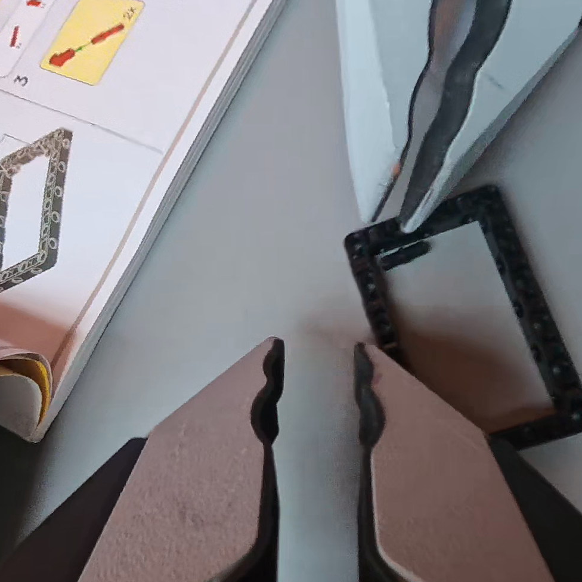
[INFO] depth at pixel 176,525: 71 mm
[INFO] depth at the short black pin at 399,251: 174 mm
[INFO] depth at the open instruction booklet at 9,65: 235 mm
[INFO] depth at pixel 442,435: 89 mm
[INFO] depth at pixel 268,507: 74 mm
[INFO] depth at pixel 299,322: 175 mm
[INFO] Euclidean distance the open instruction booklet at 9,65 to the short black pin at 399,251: 185 mm
